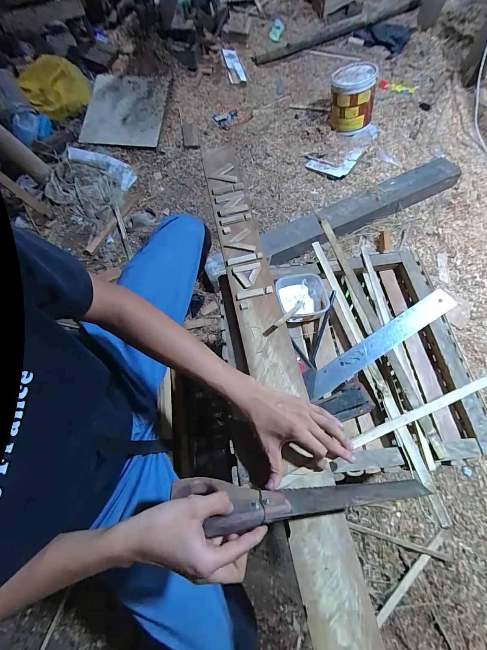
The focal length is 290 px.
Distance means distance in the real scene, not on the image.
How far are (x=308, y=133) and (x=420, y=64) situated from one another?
0.86 meters

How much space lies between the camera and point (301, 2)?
158.0 centimetres

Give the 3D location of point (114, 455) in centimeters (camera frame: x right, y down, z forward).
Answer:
(-22.5, 22.8, 49.9)

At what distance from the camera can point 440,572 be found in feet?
2.33

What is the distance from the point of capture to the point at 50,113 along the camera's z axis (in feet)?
4.23

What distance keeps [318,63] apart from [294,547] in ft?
6.89

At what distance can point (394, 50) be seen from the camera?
1.50 metres

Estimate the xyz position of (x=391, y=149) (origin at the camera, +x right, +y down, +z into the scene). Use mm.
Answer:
(660, -786, 1278)

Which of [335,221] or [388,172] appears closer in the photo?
[335,221]

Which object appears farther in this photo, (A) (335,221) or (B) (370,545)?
(A) (335,221)

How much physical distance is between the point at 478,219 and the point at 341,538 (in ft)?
4.11

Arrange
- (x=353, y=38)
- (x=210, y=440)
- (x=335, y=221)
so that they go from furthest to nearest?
(x=353, y=38), (x=335, y=221), (x=210, y=440)

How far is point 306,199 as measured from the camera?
119.8 centimetres

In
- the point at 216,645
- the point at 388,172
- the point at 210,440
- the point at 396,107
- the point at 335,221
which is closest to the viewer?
the point at 216,645

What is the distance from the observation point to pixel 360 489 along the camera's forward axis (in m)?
0.40

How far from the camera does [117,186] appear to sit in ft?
3.89

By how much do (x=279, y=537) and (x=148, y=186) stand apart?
1325 millimetres

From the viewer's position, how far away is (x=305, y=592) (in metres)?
0.37

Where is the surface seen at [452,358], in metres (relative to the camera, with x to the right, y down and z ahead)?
(0.367, 0.058, 0.503)

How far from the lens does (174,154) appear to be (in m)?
1.25

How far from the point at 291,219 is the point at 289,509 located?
104.8 cm

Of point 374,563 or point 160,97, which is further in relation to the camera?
point 160,97

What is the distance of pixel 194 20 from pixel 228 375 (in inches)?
67.46
